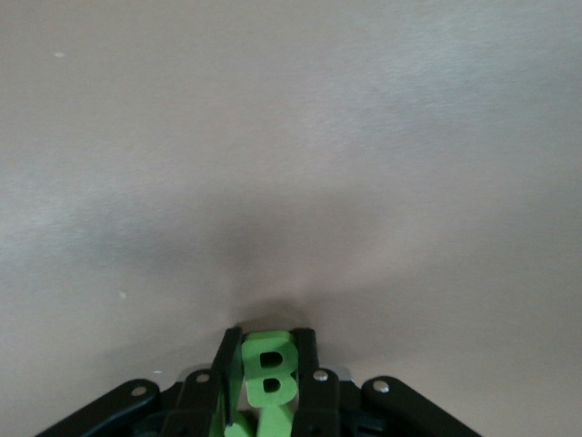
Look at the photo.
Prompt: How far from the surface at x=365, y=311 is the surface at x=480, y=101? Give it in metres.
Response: 0.102 m.

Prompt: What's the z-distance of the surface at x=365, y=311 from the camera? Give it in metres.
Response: 0.159 m.

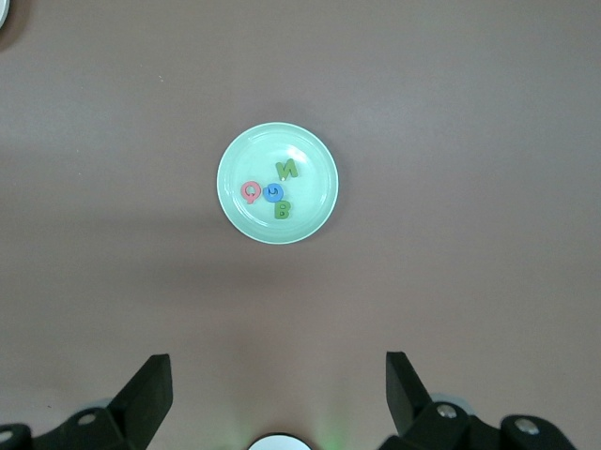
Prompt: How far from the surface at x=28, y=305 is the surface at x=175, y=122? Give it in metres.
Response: 0.444 m.

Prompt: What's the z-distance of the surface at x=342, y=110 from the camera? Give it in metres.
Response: 0.592 m.

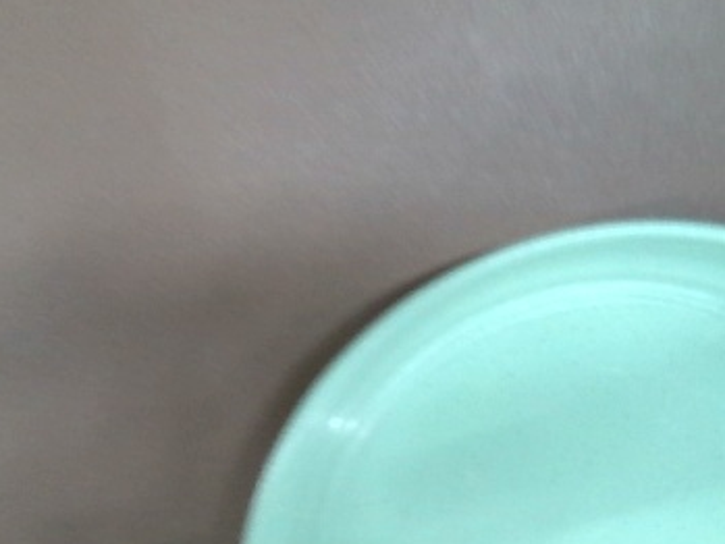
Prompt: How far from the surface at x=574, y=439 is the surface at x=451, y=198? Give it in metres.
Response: 0.073 m.

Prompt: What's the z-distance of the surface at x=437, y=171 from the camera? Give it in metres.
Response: 0.213 m.

